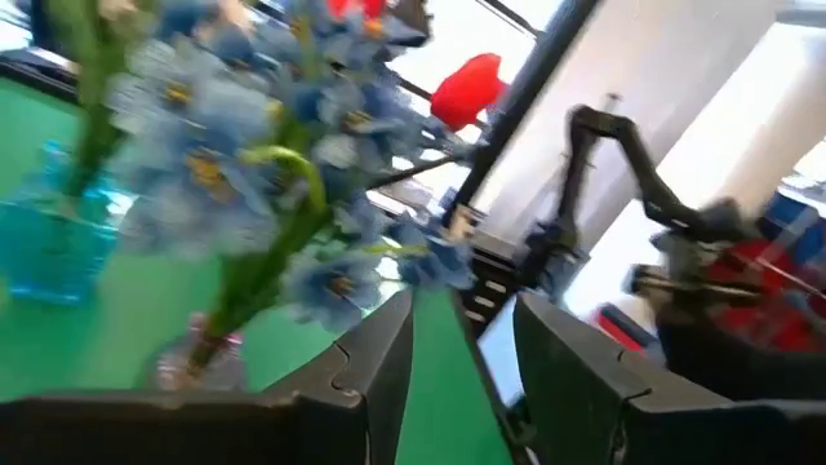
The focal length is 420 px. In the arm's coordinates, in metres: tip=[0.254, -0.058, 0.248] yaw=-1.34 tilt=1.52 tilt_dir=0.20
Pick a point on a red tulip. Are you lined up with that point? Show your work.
Red tulip: pixel (471, 89)
Where the gripper would land, going straight down: below the image
Gap right in the image ≈ -0.009 m
Gap up in the image ≈ 0.121 m
Image right, in the arm's axes = (cos(yaw), sin(yaw)) = (cos(-1.34), sin(-1.34)) = (0.229, -0.973)
Image up, in the arm's axes = (-sin(yaw), cos(yaw)) = (0.973, 0.229)
Move = gap right · image right + gap up · image up = -0.009 · (0.229, -0.973) + 0.121 · (0.973, 0.229) = (0.116, 0.036) m
New position = tip + move = (0.254, -0.058) + (0.116, 0.036) = (0.370, -0.022) m
Distance to move = √(0.116² + 0.036²) = 0.121 m
Lined up (within 0.02 m)? 0.121 ≥ 0.02, so no
